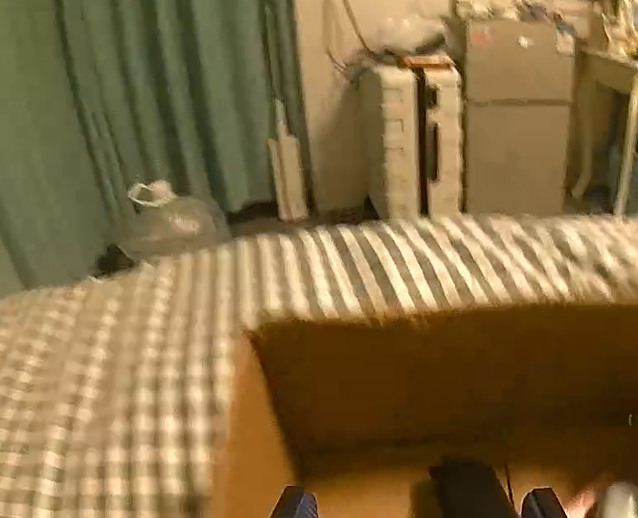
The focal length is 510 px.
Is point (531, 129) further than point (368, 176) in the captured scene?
No

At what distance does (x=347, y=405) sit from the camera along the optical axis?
23.6 cm

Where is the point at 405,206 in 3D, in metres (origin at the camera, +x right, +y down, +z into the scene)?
(0.294, -0.188, 1.746)

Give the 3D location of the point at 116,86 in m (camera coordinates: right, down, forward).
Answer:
(-0.849, -0.738, 1.893)

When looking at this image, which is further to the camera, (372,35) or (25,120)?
(372,35)

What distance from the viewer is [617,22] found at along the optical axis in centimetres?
159.1

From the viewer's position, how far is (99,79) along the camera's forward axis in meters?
1.861

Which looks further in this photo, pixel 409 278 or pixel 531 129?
pixel 531 129

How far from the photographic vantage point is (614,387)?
0.225 m

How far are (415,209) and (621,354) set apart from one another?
1.572 meters

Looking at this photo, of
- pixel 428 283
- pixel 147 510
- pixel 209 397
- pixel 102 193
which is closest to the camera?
pixel 147 510

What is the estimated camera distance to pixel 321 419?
24.2cm

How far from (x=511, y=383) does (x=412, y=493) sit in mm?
78

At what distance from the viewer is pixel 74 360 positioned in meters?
0.355

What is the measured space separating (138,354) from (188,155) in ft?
6.043

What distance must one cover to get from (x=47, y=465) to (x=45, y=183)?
5.231ft

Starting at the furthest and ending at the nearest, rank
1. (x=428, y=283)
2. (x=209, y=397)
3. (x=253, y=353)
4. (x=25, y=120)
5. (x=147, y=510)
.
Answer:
(x=25, y=120) > (x=428, y=283) > (x=209, y=397) > (x=147, y=510) > (x=253, y=353)

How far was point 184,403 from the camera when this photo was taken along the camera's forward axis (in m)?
0.302

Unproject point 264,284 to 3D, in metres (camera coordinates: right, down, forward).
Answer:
(-0.042, 0.019, 0.389)

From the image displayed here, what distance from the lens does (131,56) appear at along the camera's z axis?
1847mm

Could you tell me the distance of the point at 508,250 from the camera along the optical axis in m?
0.388

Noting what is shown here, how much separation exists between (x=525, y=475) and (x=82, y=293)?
0.397 m

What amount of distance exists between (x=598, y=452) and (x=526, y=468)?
1.75 inches
